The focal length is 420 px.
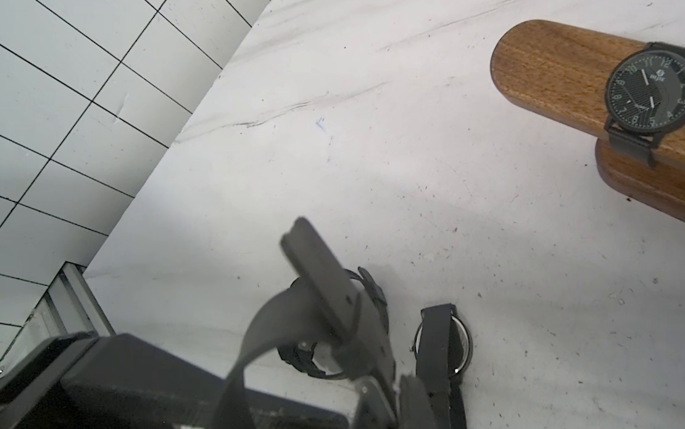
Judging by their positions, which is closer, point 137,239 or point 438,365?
point 438,365

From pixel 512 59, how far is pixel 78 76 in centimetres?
53.3

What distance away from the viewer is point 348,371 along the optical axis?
3.45 inches

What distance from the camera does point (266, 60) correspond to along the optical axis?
0.569 meters

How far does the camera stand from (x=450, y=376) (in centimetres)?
26.4

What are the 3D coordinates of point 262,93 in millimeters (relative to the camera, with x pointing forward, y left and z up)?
(541, 101, 147)

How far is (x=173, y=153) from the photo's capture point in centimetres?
60.7

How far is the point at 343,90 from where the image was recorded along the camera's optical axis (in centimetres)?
45.1

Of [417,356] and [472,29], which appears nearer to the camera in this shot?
[417,356]

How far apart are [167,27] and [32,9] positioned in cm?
14.4

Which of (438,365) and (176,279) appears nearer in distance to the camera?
(438,365)

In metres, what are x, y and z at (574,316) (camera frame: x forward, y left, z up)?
(0.249, -0.144, -0.058)

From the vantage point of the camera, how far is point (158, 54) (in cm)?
59.2

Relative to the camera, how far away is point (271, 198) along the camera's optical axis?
453 mm

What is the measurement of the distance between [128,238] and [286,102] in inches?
10.64

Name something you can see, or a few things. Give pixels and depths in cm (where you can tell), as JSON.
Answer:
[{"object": "black-faced watch", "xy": [650, 97], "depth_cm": 18.1}, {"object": "loose watch", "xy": [442, 361], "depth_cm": 26.0}, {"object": "curving strap", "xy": [259, 327]}]

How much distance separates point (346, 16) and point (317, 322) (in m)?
0.482

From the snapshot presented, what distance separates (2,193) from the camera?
54.6cm
